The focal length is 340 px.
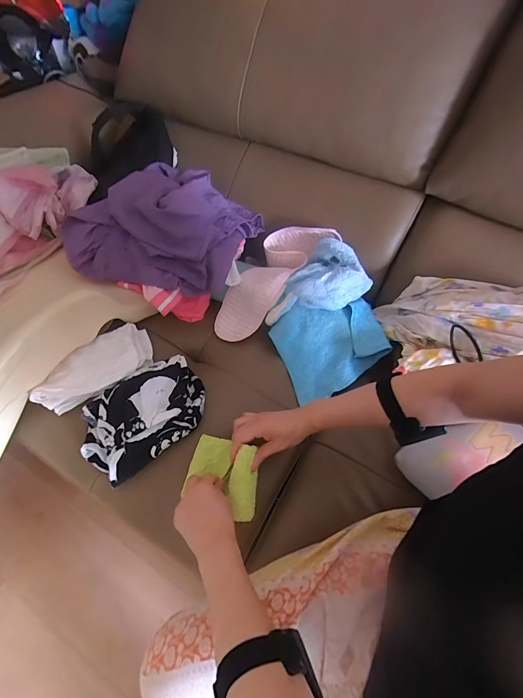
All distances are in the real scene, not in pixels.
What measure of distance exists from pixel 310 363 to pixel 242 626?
42.1cm

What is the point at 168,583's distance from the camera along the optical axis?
783 mm

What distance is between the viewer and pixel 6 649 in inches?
27.29

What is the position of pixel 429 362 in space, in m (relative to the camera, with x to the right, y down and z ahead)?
(0.276, 0.022, 0.552)

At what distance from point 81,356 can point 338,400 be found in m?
0.45

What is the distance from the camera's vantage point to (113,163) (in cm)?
79.6

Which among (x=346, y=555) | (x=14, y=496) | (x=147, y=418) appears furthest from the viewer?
(x=14, y=496)

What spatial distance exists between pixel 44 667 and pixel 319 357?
0.83 m

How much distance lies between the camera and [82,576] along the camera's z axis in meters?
0.75

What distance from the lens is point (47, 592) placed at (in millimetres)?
736

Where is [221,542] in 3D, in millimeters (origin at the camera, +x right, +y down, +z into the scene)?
(-46, 221, 386)

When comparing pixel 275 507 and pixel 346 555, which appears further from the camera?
pixel 275 507

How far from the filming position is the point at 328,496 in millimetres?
564

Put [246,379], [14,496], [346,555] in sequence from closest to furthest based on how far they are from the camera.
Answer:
[346,555]
[246,379]
[14,496]

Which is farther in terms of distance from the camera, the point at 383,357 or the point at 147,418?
the point at 383,357

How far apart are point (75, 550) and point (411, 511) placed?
746 mm

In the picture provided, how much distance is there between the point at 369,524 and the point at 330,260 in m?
0.47

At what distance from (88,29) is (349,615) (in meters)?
1.46

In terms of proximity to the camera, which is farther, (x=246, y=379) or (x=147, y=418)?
(x=246, y=379)

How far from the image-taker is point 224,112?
0.72 meters

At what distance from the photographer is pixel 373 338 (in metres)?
0.64

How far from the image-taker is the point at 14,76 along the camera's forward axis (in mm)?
952

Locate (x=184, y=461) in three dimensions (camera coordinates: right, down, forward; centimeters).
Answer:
(-12.3, 17.9, 53.7)
